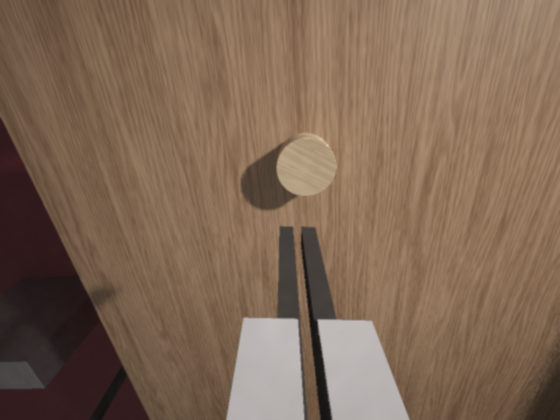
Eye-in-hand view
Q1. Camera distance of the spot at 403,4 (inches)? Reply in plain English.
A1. Maybe 9.0 inches.

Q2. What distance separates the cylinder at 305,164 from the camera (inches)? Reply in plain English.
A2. 10.2 inches, roughly.

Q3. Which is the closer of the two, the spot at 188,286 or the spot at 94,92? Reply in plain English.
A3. The spot at 94,92 is closer to the camera.

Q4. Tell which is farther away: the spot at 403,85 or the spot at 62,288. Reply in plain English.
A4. the spot at 62,288

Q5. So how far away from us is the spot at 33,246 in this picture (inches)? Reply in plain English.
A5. Approximately 45.9 inches.

